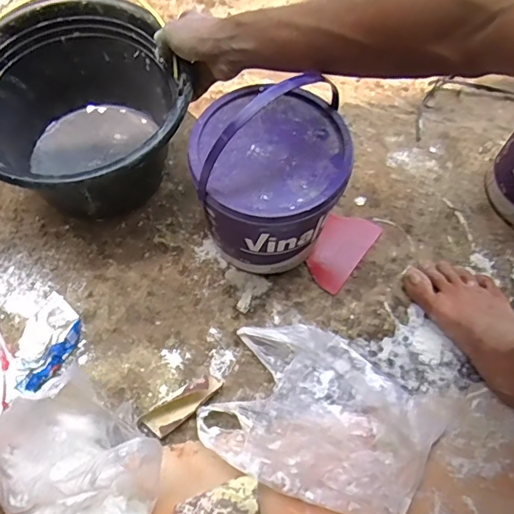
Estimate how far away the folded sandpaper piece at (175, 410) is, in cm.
60.8
